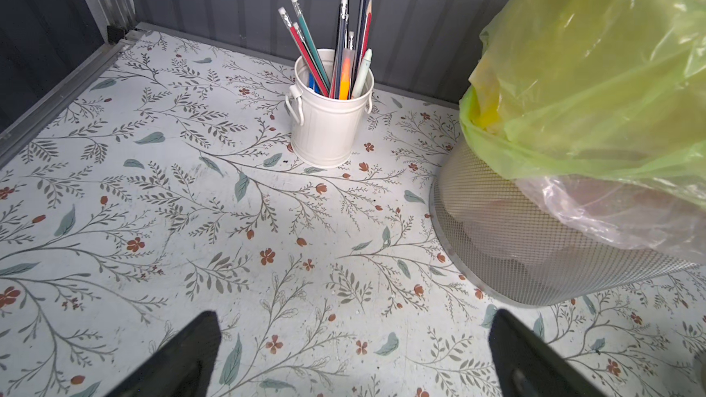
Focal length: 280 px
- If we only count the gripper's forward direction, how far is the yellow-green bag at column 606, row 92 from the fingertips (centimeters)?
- 8.6 cm
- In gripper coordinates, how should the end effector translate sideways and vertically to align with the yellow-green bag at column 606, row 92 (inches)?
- 5.3 in right, 2.2 in up
